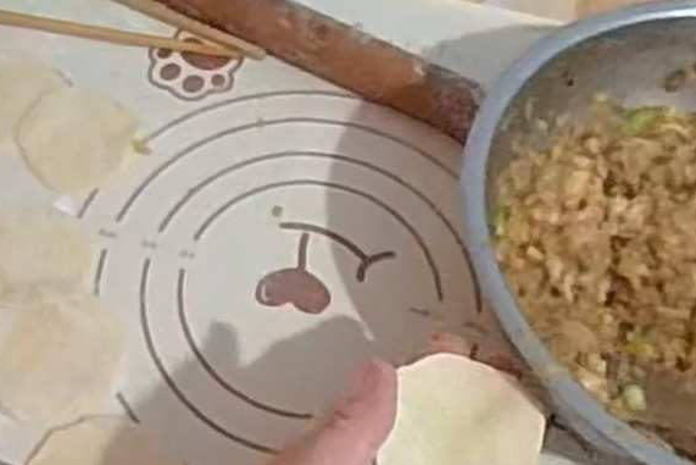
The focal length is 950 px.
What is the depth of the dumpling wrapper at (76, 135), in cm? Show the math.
Edges: (39, 181), (117, 103)
Real size ≈ 5.6 cm
Size in pixels = √((117 − 39)² + (181 − 103)²) = 110 px
Depth = focal length × real size ÷ size in pixels = 950 × 5.6 ÷ 110 = 48.4 cm
